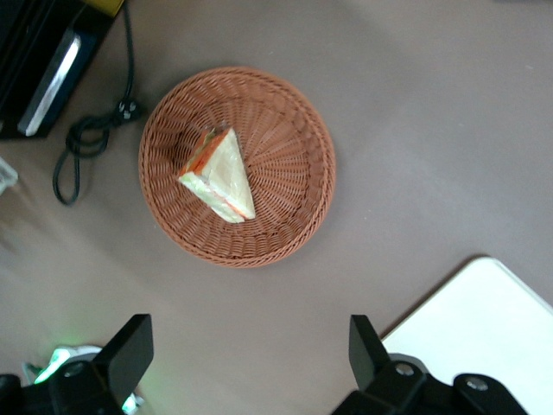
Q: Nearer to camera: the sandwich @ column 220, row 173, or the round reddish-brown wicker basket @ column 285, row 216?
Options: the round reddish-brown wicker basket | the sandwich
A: the sandwich
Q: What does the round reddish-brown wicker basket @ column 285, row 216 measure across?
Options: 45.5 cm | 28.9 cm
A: 28.9 cm
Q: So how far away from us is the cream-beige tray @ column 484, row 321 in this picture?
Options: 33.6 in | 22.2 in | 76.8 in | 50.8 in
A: 22.2 in
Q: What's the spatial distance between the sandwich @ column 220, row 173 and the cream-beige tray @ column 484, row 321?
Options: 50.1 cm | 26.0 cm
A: 50.1 cm
